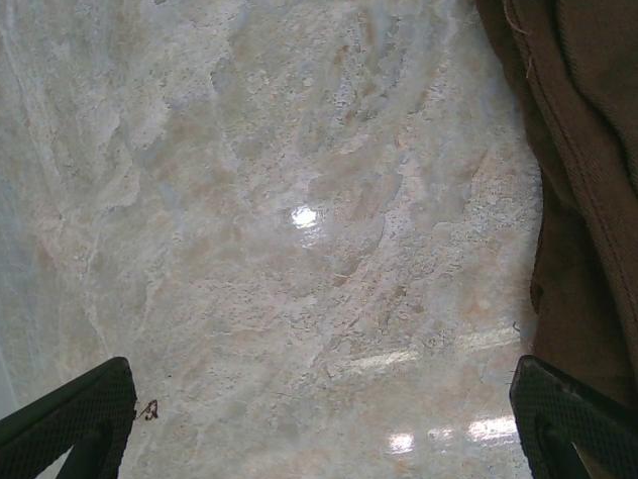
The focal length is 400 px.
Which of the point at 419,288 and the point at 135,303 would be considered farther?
the point at 135,303

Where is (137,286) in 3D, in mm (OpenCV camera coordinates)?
(-121, 31, 262)

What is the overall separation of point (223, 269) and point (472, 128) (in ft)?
0.535

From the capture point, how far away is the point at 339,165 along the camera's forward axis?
0.223m

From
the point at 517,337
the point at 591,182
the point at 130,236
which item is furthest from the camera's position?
the point at 130,236

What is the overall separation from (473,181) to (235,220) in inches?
5.40

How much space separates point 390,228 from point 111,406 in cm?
16.3

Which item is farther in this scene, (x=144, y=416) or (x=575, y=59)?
(x=144, y=416)

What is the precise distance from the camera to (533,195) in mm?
200

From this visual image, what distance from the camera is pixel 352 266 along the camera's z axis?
0.225m

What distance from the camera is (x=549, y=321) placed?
193 mm

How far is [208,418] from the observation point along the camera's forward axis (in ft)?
0.839

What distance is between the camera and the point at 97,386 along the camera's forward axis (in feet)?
0.263

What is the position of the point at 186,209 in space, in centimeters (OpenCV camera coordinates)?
(-8.4, -1.9, 24.9)

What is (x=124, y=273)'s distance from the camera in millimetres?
264

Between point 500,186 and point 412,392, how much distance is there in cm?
12.2

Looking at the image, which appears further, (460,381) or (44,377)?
(44,377)

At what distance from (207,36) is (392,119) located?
0.123 m

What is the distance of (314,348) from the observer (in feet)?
0.769

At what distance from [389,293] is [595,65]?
142 mm

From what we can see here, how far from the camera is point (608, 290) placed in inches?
7.17

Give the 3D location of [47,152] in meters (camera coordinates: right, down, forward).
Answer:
(-0.189, -0.061, 0.272)

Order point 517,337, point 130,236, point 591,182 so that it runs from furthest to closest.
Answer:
1. point 130,236
2. point 517,337
3. point 591,182
